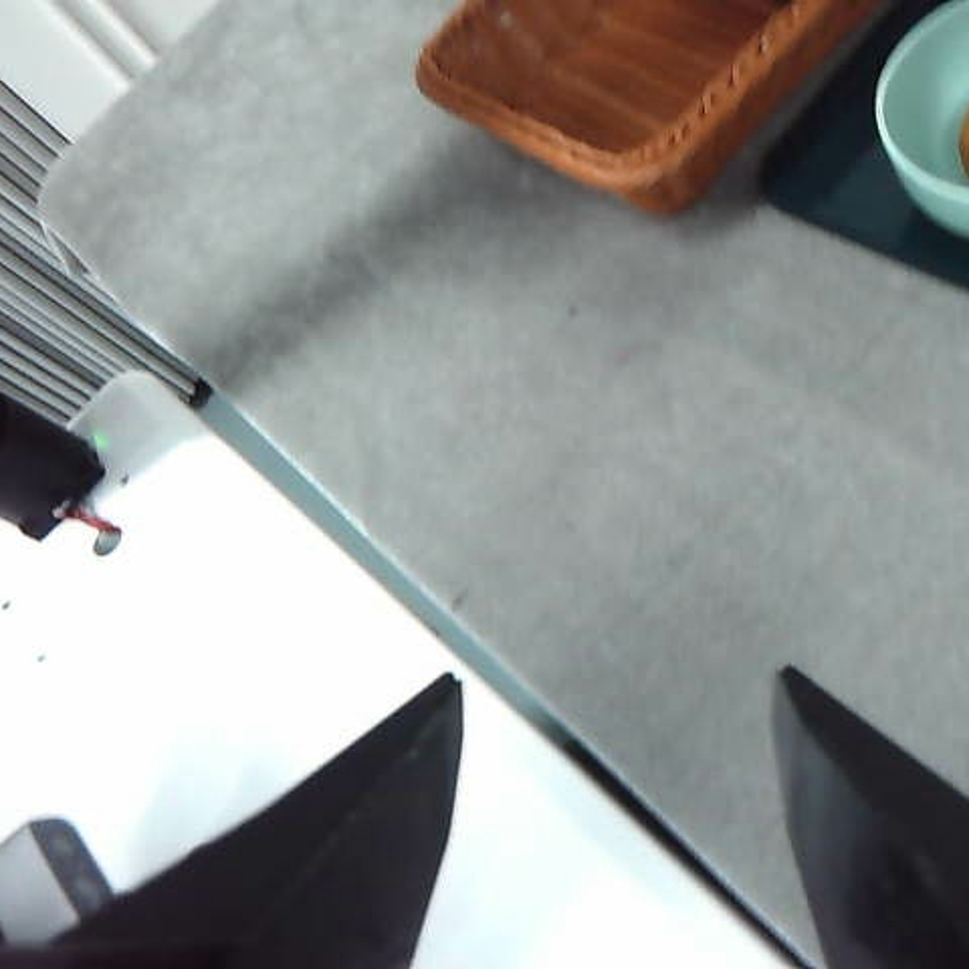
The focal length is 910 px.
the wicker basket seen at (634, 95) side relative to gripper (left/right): right
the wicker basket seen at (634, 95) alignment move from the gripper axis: right: 1.2 centimeters / up: 8.8 centimeters
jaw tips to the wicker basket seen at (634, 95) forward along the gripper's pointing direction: 43.6 centimeters
